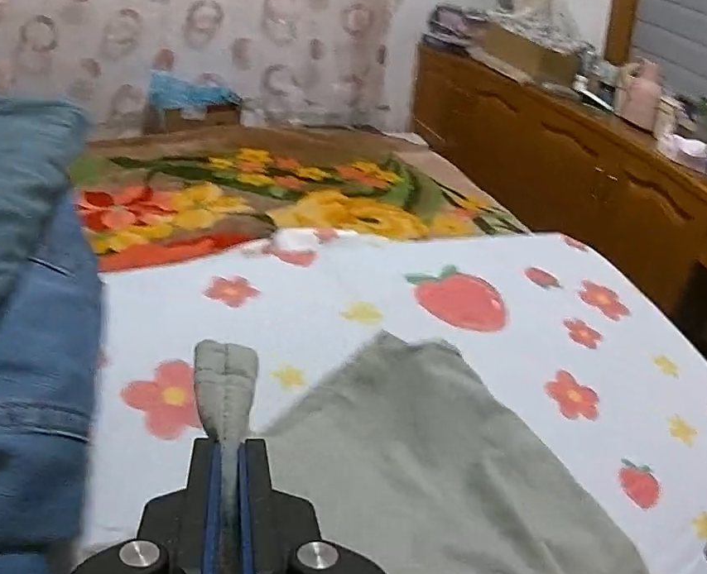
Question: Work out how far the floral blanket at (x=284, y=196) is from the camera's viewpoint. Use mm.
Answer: Close to 1099 millimetres.

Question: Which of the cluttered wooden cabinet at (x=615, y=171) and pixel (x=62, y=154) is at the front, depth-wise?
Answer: Pixel (x=62, y=154) is nearer the lens.

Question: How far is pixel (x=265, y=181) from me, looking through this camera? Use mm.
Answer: Estimated at 1148 millimetres.

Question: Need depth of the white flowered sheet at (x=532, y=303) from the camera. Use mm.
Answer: The camera is 405 millimetres from the white flowered sheet at (x=532, y=303).

